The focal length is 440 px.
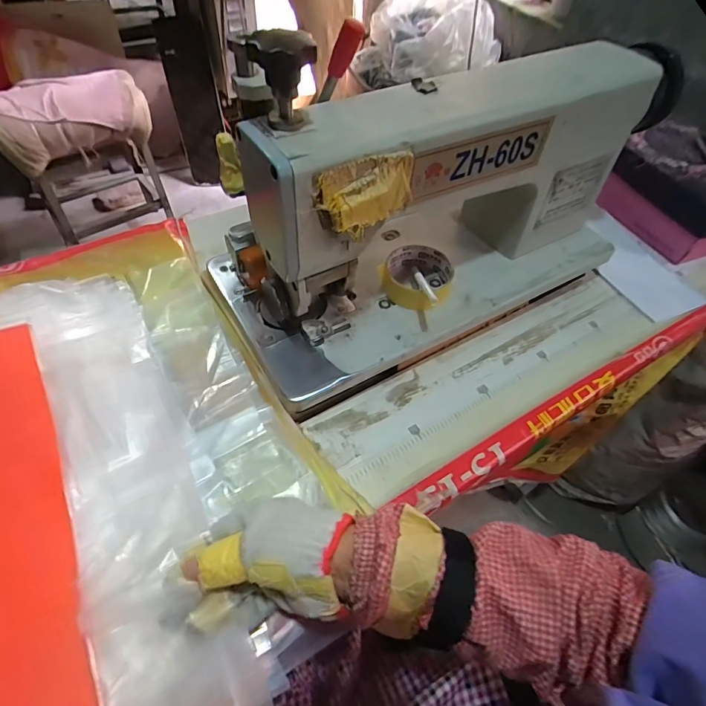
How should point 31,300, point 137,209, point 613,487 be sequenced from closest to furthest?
1. point 31,300
2. point 613,487
3. point 137,209

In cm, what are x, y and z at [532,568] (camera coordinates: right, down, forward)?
(11.8, 14.1, 28.8)

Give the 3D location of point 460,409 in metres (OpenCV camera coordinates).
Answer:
(0.122, 0.064, 0.499)

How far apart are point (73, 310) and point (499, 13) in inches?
58.66

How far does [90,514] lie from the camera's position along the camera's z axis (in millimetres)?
331

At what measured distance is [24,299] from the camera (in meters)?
0.43

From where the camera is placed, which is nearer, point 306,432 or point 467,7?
point 306,432

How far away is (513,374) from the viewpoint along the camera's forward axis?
534 millimetres

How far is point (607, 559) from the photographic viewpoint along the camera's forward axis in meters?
0.30

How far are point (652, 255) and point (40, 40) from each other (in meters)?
2.00

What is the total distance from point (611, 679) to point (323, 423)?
0.30 meters

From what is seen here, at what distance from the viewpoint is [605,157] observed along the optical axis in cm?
51.5

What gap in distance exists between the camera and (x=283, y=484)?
0.40 m

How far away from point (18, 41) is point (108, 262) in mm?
1585

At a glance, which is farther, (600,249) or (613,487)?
(613,487)

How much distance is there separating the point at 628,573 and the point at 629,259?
598 mm

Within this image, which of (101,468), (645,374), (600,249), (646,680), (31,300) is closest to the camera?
(646,680)

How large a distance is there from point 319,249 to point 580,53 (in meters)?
0.43

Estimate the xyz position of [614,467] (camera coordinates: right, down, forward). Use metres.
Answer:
(0.625, 0.275, 1.049)

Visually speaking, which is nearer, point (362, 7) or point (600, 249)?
point (600, 249)

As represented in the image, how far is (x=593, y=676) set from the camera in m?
0.27

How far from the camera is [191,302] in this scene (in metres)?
0.51

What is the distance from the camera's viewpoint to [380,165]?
0.35 m
